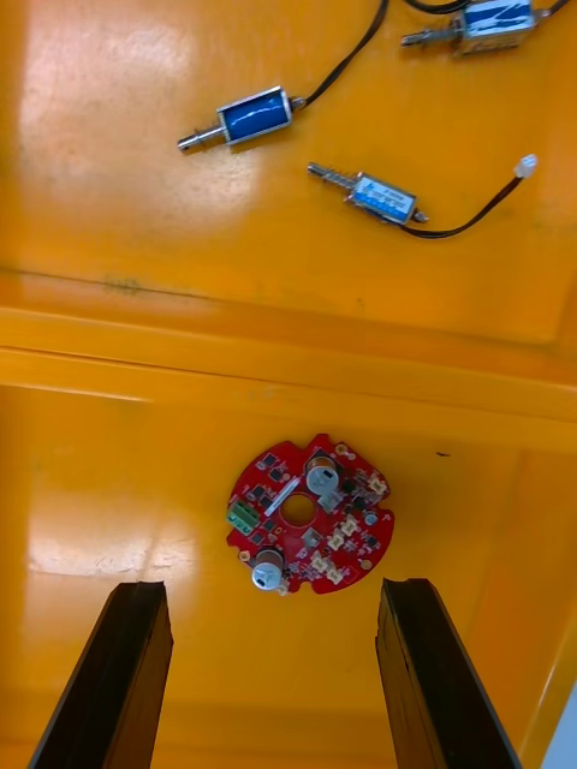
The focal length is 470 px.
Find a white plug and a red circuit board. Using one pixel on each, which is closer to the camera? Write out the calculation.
White plug: at (525, 166), depth ≈ 22.4 cm
Red circuit board: at (361, 493), depth ≈ 25.8 cm
Comparison: 22.4 < 25.8
Closer to the camera: white plug
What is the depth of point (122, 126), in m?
0.21
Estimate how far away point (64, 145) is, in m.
0.22
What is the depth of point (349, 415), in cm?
18.8
